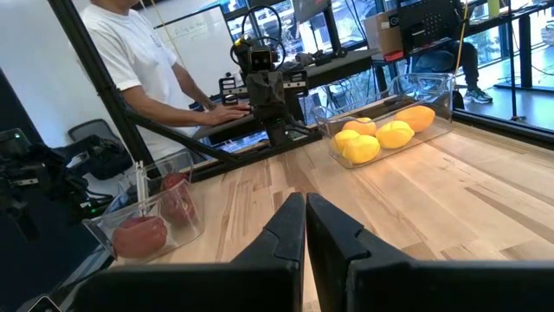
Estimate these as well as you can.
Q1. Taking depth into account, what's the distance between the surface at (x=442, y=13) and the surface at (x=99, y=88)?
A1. 91.3 inches.

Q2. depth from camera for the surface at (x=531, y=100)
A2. 93.5 inches.

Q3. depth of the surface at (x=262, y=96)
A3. 23.1 inches.

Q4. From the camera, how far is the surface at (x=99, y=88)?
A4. 26.9 inches.

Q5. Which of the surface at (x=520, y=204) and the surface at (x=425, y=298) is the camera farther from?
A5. The surface at (x=520, y=204).

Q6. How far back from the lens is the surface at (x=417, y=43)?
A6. 83.5 inches.

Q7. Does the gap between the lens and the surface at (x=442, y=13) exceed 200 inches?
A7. No.

